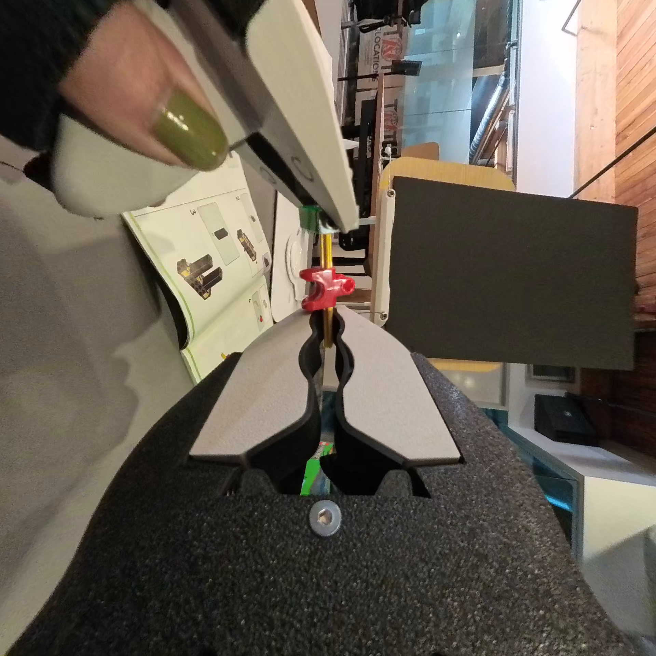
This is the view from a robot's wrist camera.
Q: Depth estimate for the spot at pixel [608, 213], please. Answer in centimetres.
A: Somewhere near 47.6 centimetres.
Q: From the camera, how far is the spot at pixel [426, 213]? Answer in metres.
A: It's roughly 0.442 metres from the lens.
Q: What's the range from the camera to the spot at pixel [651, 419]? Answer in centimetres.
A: The spot at pixel [651, 419] sits about 267.8 centimetres away.
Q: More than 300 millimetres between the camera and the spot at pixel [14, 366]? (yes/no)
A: No
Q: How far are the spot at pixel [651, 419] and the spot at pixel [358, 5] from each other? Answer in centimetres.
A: Roughly 480.8 centimetres in a straight line.
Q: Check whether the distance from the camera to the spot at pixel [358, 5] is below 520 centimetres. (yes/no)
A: Yes
